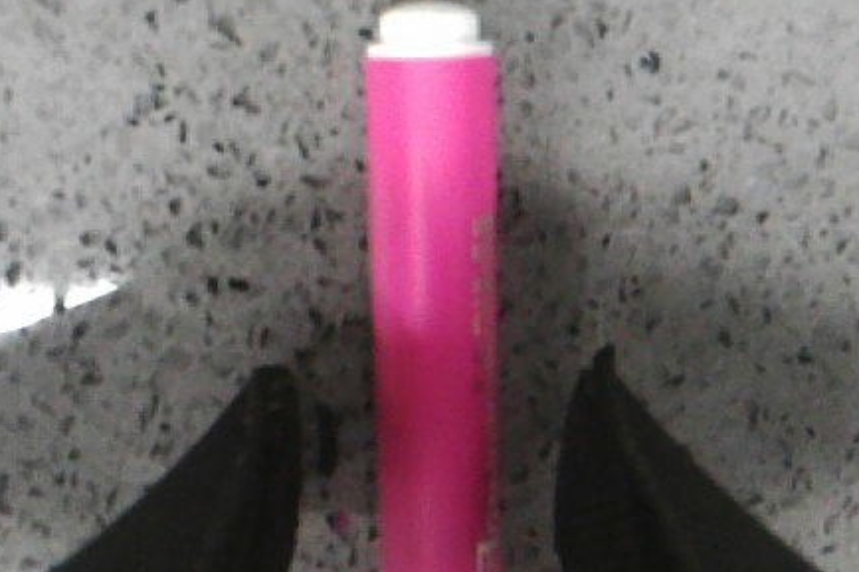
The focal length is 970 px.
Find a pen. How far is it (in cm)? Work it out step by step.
Position in the image: (434, 359)
Edge pixels: (374, 339), (495, 338)
Size in pixels = sqrt((495 - 374)^2 + (339 - 338)^2) = 121 px
True size ≈ 1.5 cm
Distance from the camera = focal length * true size / size in pixels = 970 * 1.5 / 121 = 12.0 cm
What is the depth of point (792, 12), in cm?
12.9
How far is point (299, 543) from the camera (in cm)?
12.9
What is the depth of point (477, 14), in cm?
12.4
